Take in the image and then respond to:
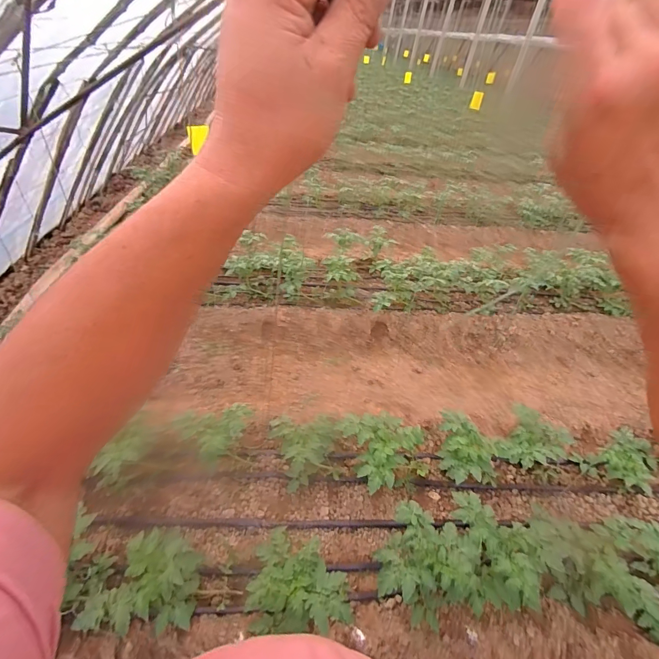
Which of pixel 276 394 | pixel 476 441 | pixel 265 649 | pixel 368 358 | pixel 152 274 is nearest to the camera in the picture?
pixel 152 274

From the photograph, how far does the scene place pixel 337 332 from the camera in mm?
2513

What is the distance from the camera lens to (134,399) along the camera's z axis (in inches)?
10.32

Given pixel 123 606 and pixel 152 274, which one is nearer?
pixel 152 274

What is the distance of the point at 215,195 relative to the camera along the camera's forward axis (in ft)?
0.628

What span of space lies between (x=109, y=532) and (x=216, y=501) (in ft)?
1.319

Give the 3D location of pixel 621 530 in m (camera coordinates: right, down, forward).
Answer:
(1.046, 0.719, 1.313)

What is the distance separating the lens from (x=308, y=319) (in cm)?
256.2

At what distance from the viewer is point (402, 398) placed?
2.105 m

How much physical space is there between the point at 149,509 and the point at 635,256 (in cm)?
175.4

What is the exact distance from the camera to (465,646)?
1199 mm

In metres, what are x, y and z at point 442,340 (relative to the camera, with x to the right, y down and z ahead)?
(0.786, 0.078, 2.548)

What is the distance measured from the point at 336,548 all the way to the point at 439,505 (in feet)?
1.711

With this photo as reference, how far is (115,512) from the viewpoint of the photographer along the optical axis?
4.795 feet

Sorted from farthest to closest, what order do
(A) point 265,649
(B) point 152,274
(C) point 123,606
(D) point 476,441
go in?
(D) point 476,441, (C) point 123,606, (A) point 265,649, (B) point 152,274

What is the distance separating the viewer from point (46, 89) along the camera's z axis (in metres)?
1.619

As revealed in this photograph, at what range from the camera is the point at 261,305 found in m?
2.629

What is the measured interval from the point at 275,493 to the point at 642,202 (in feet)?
5.358

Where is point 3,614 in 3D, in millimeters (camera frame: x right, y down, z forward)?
(-161, 140, 181)

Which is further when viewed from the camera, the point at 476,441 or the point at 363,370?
the point at 363,370

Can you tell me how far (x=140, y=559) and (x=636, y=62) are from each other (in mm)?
1520

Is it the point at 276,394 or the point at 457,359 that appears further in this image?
the point at 457,359
